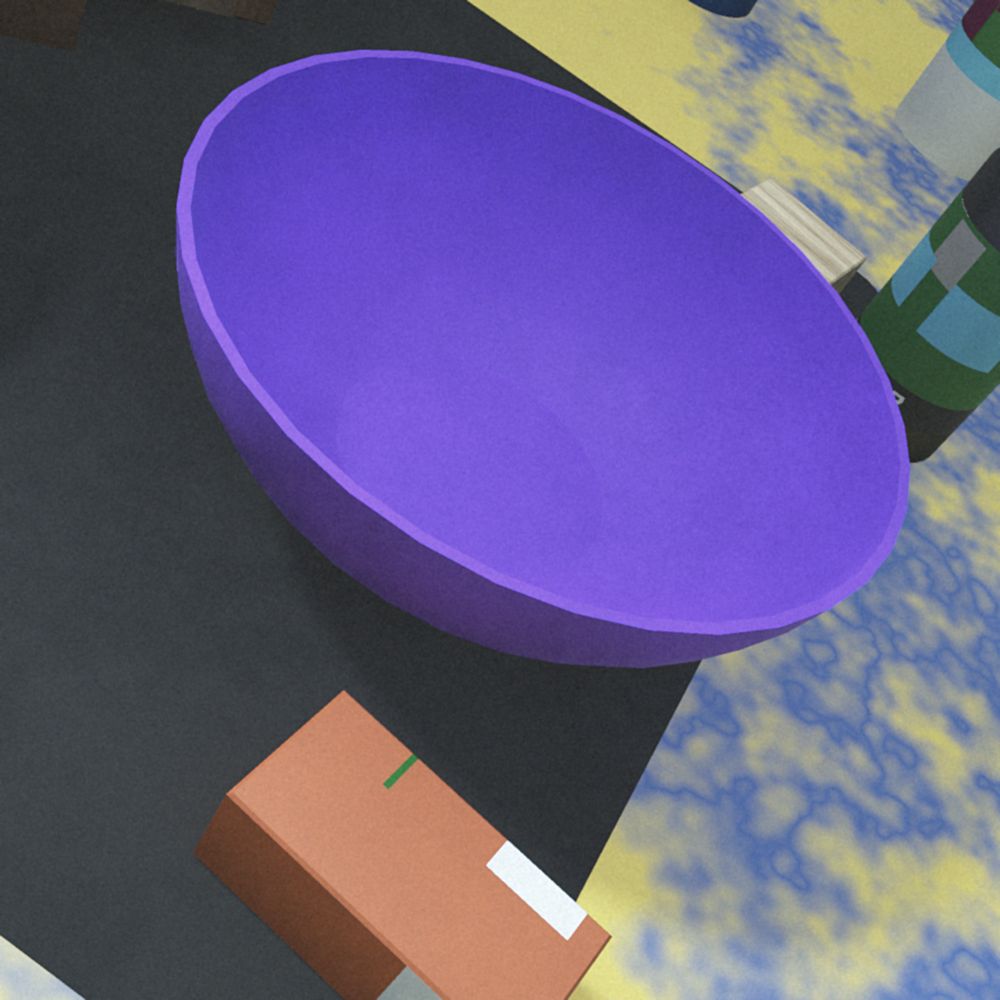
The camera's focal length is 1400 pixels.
How wide must the gripper open to fit around the bowl? Tell me briefly. -> Somewhere near 0.185 m.
Need to know the nearer one: the bowl or the box at 392,874. Tell me briefly. -> The closer one is the box.
